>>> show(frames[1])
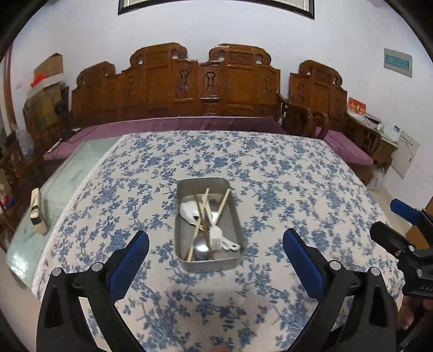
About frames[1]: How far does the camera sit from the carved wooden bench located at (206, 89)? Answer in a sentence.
The z-distance from the camera to the carved wooden bench located at (206, 89) is 121 cm.
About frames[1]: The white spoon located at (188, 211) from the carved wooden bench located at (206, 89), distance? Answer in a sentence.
distance from the white spoon located at (188, 211) to the carved wooden bench located at (206, 89) is roughly 119 cm
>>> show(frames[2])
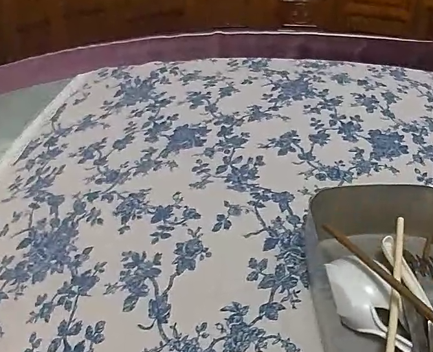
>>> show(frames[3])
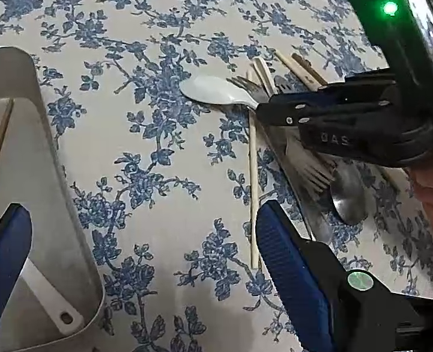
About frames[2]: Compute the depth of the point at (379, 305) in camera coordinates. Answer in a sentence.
The distance from the camera to the point at (379, 305) is 23 cm.
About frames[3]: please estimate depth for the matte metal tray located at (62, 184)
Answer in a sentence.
The range from the camera to the matte metal tray located at (62, 184) is 24 cm.
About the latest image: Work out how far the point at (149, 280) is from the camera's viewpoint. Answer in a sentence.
The estimated depth of the point at (149, 280) from the camera is 23 cm.
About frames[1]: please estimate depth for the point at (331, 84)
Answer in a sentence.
Measured from the camera, the point at (331, 84) is 112 cm away.
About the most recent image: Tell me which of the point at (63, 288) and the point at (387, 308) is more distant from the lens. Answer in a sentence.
Of the point at (63, 288) and the point at (387, 308), the one with the larger depth is the point at (63, 288).
